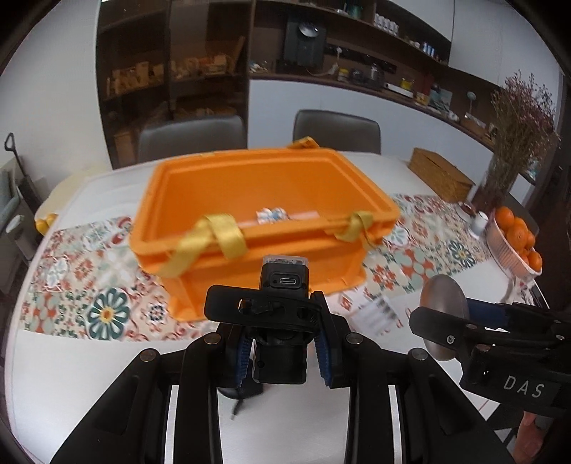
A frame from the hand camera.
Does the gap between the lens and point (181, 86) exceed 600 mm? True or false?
true
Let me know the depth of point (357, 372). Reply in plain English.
The depth is 61 mm.
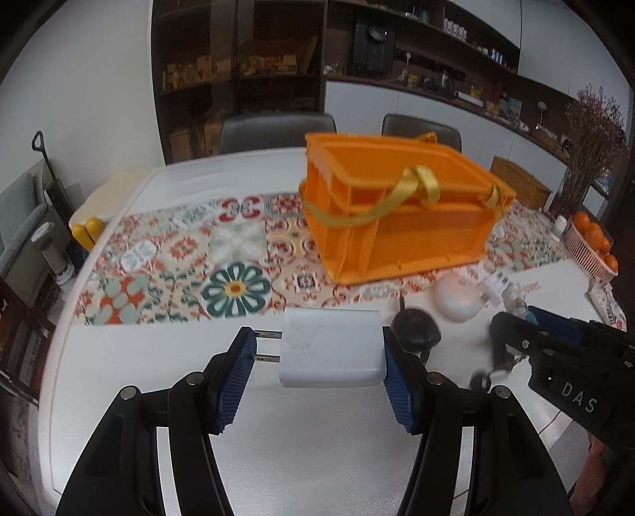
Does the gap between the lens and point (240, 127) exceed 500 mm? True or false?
true
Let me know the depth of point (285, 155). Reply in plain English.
The depth is 661 mm.
